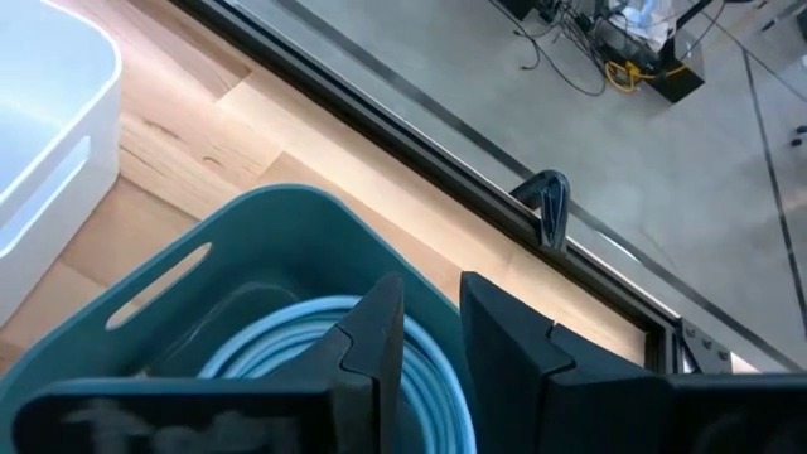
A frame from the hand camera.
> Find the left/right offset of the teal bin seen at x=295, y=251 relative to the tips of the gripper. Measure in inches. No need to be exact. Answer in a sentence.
The off-center distance of the teal bin seen at x=295, y=251 from the gripper centerline is 3 inches to the left.
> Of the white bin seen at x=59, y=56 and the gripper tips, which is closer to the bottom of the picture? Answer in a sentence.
The gripper tips are closer to the bottom edge than the white bin seen at x=59, y=56.
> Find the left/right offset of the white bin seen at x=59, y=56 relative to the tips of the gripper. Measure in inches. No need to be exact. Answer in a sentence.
The off-center distance of the white bin seen at x=59, y=56 from the gripper centerline is 7 inches to the left.
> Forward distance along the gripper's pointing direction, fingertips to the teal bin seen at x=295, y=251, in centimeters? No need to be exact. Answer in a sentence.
The forward distance from the fingertips along the gripper's axis to the teal bin seen at x=295, y=251 is 10 centimeters.
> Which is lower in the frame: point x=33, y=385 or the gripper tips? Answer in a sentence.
Point x=33, y=385 is lower in the frame.
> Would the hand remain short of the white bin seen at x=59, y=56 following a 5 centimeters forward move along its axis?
Yes
